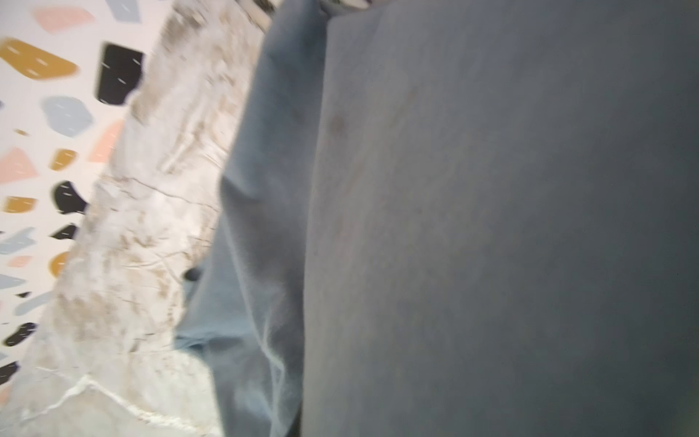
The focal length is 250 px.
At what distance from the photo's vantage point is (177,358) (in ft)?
0.75

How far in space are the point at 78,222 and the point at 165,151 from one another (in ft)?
0.64

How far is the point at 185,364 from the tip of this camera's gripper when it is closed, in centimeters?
21.0

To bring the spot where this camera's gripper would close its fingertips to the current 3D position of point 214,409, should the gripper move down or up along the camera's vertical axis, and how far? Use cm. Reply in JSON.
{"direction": "down", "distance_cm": 10.8}

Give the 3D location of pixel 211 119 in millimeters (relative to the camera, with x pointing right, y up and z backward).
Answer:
(-106, 72, -197)

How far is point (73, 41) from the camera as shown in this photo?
0.643 ft

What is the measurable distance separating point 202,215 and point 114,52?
15.9 centimetres

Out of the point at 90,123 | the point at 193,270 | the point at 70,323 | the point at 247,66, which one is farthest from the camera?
the point at 70,323

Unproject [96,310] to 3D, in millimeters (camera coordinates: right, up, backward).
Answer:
(-278, -99, -274)

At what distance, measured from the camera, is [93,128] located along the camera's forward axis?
9.63 inches

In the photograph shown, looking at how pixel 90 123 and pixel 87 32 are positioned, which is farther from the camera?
pixel 90 123

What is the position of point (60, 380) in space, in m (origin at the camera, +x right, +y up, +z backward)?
(-0.364, -0.198, -0.314)

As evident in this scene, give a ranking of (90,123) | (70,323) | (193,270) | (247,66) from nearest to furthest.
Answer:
1. (247,66)
2. (193,270)
3. (90,123)
4. (70,323)

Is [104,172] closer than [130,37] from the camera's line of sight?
No

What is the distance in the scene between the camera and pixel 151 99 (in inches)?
8.67

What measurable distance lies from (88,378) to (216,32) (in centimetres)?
38.5

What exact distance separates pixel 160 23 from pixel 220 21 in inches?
2.87

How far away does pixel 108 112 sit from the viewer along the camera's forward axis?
243mm

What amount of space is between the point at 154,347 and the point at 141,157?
0.565ft

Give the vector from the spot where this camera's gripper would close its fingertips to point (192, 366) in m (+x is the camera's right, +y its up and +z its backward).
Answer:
(-0.137, -0.077, -0.128)

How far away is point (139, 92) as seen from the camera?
0.739ft

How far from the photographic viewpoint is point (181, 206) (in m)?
0.21

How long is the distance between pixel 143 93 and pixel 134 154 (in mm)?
54

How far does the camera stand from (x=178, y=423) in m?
0.23

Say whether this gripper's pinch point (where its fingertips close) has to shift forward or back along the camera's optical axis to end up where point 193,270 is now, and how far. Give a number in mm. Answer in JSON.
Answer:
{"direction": "forward", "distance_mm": 119}

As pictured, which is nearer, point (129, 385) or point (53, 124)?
point (53, 124)

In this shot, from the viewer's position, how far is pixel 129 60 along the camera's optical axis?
228mm
